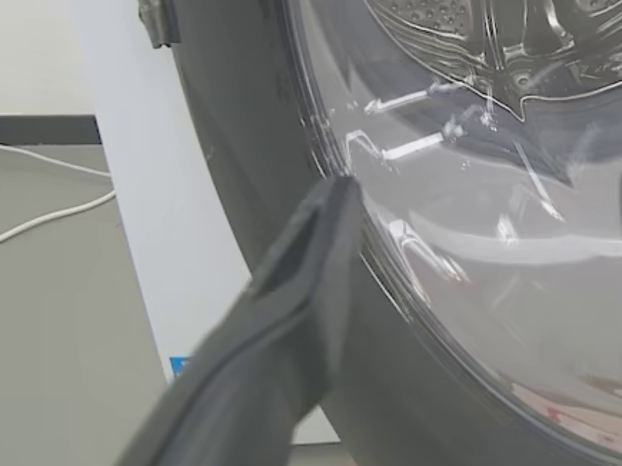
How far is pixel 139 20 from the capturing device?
17.33 inches

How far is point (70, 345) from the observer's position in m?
0.875

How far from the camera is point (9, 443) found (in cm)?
78.1

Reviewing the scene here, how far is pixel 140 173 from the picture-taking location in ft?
1.694

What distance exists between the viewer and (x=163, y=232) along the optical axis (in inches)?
21.53

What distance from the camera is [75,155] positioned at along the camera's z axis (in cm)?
121.5

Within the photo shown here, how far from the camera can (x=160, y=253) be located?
0.560 meters

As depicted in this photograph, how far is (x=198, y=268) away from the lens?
1.845 feet

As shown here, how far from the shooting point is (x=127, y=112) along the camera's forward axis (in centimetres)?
48.6
